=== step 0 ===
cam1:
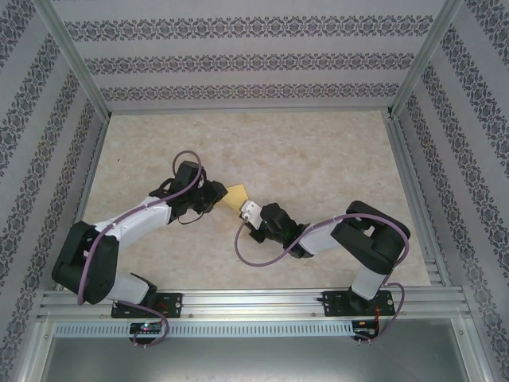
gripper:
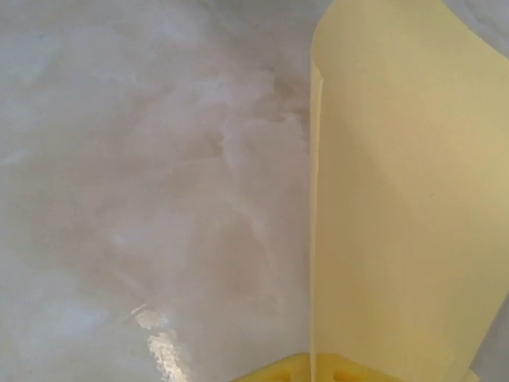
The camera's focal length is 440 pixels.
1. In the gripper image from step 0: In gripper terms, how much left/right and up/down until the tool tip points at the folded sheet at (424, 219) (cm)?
3.7 to the right, 0.6 up
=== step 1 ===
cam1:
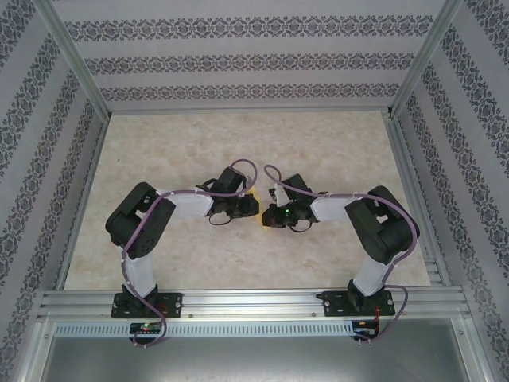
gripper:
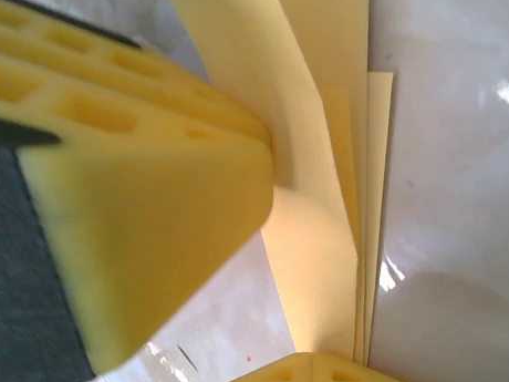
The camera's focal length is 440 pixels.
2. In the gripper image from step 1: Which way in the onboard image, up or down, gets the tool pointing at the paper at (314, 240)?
up
